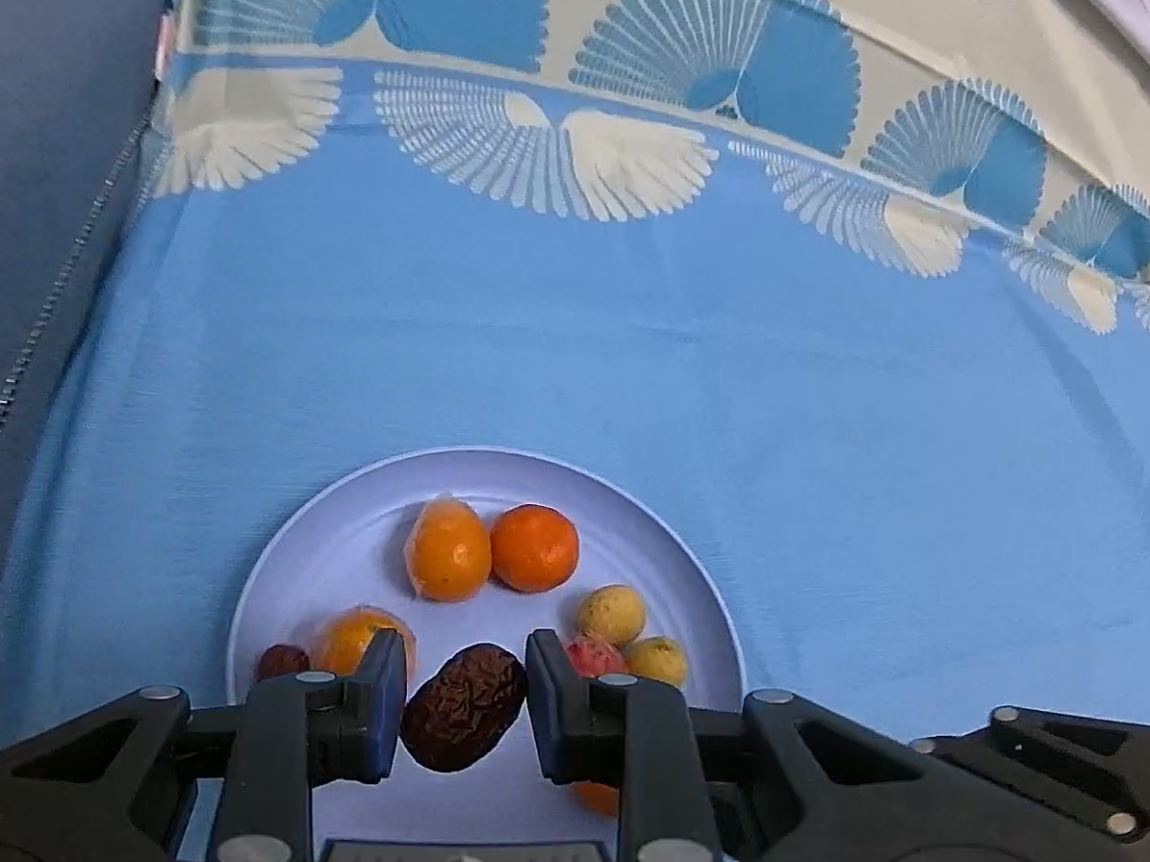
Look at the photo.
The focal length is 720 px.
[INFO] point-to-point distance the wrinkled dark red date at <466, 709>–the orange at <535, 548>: 15.9 cm
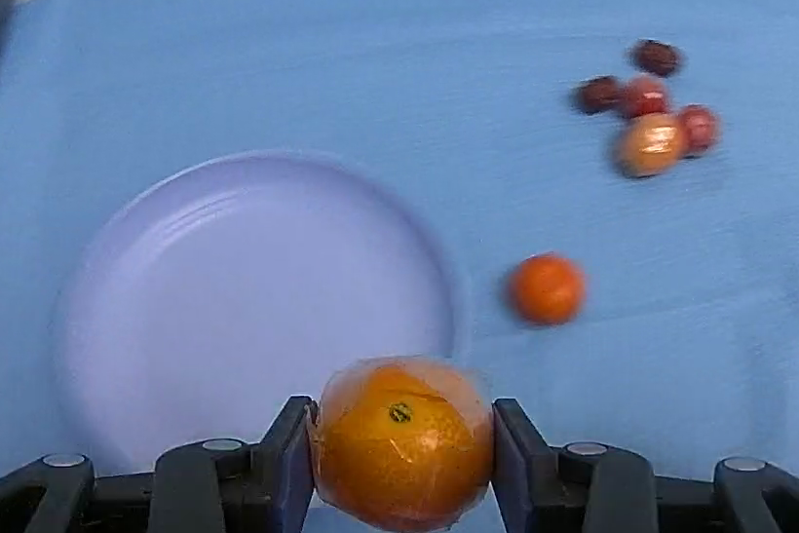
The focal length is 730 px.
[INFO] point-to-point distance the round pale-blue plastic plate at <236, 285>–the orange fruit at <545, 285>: 15.8 cm
